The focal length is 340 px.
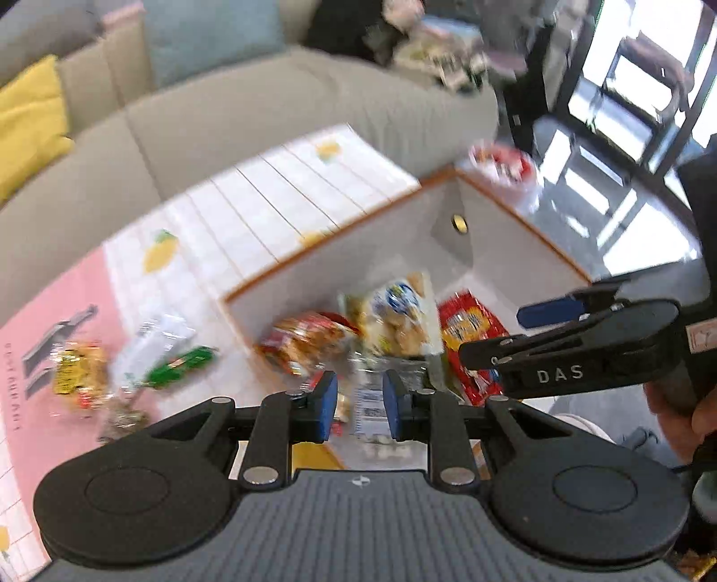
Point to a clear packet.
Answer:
(372,403)

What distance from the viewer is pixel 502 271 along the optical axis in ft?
1.26

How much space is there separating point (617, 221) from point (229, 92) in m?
2.10

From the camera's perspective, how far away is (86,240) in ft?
1.39

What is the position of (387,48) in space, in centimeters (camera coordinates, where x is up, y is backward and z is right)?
(77.5, -81.5, 8.7)

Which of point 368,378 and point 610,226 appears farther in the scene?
point 610,226

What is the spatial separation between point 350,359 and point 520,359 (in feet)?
0.62

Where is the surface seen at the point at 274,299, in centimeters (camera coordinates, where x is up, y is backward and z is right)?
(-0.1, -29.1, -7.6)

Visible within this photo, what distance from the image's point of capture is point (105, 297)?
14.42 inches

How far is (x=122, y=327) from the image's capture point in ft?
1.13

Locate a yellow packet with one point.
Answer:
[76, 372]

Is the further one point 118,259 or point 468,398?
point 118,259

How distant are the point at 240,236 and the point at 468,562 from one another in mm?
450

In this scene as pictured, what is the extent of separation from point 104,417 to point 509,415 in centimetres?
40.3

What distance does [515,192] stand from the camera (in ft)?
2.66

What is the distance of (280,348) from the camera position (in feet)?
0.95

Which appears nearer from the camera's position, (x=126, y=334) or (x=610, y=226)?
(x=126, y=334)

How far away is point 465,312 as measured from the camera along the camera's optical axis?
0.36 metres

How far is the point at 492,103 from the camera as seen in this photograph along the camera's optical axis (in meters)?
0.88
